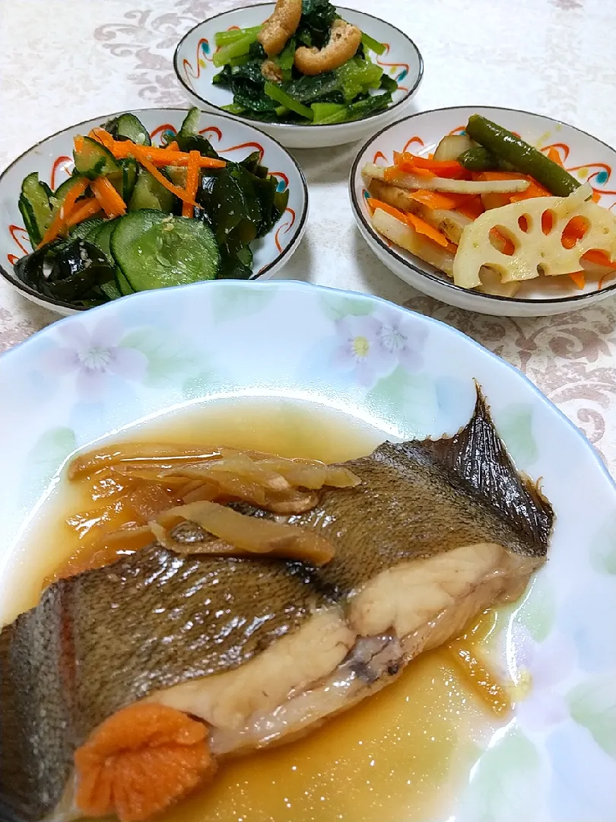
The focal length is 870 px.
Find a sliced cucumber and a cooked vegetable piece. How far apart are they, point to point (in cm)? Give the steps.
Sliced cucumber: at (163, 250), depth ≈ 29.1 cm
Cooked vegetable piece: at (521, 155), depth ≈ 32.4 cm
Difference in the image plane ≈ 13.4 cm
Depth difference = 32.4 − 29.1 = 3.3 cm
Total distance = √(difference in the image plane² + depth difference²) = √(13.4² + 3.3²) = 13.8 cm
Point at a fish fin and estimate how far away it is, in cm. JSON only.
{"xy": [490, 475], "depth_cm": 25.1}
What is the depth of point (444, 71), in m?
0.434
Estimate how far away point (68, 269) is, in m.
0.291
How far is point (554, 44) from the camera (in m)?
0.456
